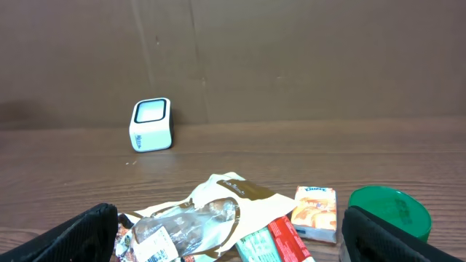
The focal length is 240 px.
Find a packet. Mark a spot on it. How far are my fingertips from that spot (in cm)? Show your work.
Where the fingertips would meet: pixel (230, 216), depth ≈ 9.5 cm
Packet: pixel (314, 212), depth ≈ 29.5 cm
Forward = object depth - fingertip depth = 29.5 - 9.5 = 20.0 cm
Right of the fingertips ≈ 10.6 cm
Down from the fingertips ≈ 6.8 cm
Straight-line distance = sqrt(forward^2 + right^2 + down^2) = sqrt(20.0^2 + 10.6^2 + 6.8^2) = 23.6 cm
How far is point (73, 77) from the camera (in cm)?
66.3
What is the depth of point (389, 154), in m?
0.433
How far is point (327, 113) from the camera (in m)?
0.593
